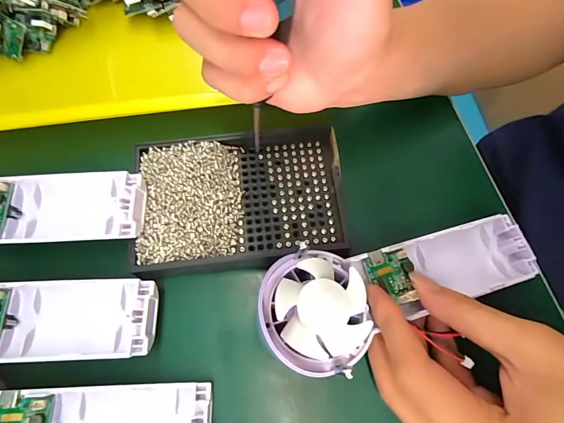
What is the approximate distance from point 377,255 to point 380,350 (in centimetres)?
5.2

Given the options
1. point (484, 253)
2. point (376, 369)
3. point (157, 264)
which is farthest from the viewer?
point (484, 253)

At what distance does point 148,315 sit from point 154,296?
0.43 inches

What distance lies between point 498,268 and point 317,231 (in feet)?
0.387

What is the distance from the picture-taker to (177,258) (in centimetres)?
20.1

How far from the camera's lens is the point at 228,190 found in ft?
0.726

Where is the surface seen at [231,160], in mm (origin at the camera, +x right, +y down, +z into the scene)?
(-36, -36, 231)

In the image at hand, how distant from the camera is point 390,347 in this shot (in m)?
0.158

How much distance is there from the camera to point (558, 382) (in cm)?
13.4

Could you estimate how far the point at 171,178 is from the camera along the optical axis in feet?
0.712

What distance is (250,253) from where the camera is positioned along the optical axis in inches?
8.32

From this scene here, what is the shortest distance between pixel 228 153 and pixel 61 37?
19.0 centimetres

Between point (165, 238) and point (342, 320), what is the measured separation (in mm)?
115

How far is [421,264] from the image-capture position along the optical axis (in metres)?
0.209

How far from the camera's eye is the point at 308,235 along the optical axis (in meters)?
0.213

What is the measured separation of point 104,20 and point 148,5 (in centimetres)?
4.2

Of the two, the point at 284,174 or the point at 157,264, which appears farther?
the point at 284,174

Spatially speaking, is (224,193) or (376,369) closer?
(376,369)

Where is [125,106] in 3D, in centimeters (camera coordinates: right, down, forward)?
(-11.0, -7.4, 23.3)

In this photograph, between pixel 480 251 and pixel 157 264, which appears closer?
pixel 157 264

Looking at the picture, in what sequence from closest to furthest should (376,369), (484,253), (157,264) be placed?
(376,369), (157,264), (484,253)

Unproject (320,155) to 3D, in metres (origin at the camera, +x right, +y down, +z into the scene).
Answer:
(0.027, -0.040, 0.234)

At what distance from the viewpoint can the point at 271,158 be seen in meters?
0.234
